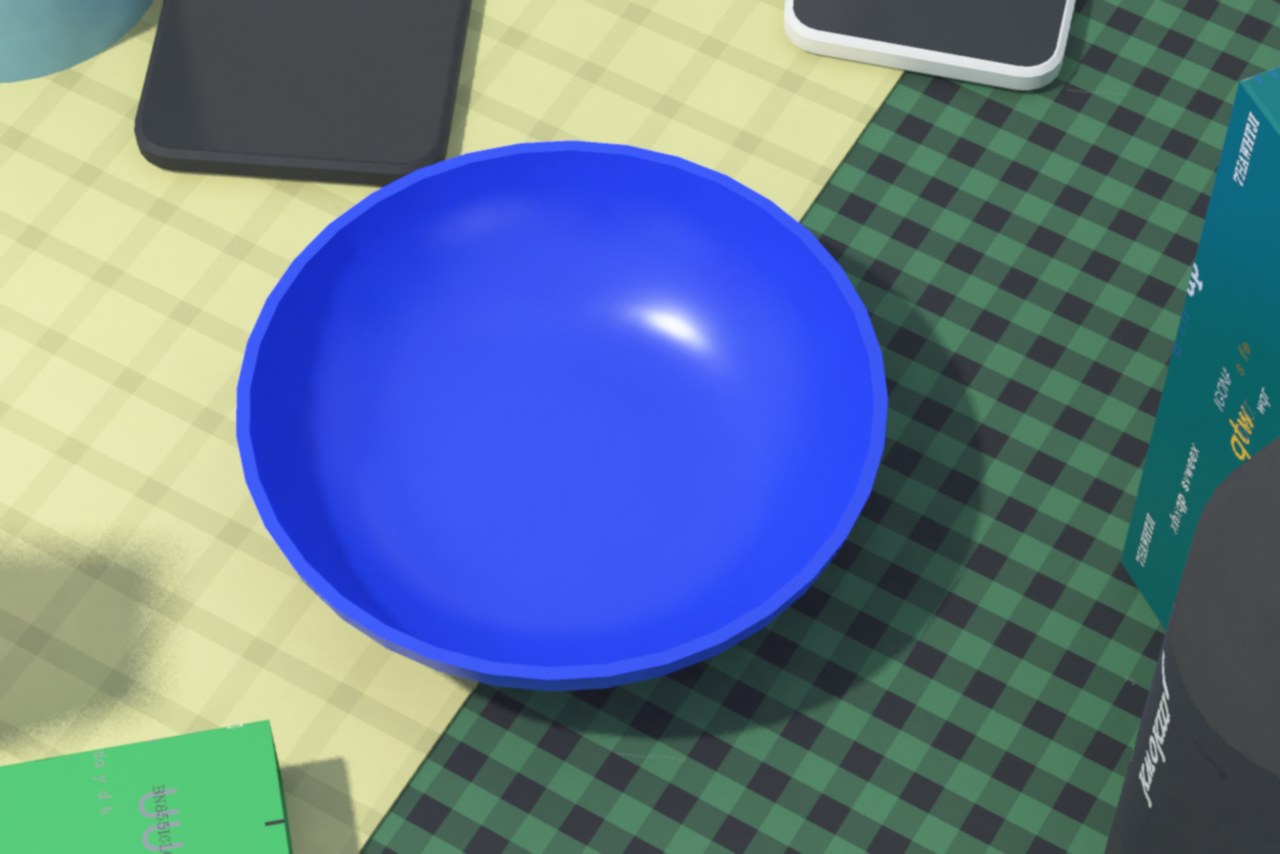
Work out how far the bowl near (561, 414) is from the camera's viewpoint. Report lengths in millimetres. Digits only. -> 702
Which one is closer to the lens, the spot at pixel (1184, 649) or the spot at pixel (480, 262), in this image? -> spot at pixel (1184, 649)
Depth to the spot at pixel (638, 327), please. Report lengths in millimetres. Digits only. -> 712
How far back from the lens is the spot at pixel (633, 715)? Report lengths in millimetres. Digits only. -> 664
Straight-line distance, the spot at pixel (996, 663) to the bowl near (561, 414)? Report lengths in millimetres. Digits only. -> 116
Camera distance of the spot at pixel (996, 663)? Report lengths in millimetres. Digits only. -> 671
From the viewpoint of this shot, is the spot at pixel (498, 811) under 1100 millimeters away? (Y/N) -> Y
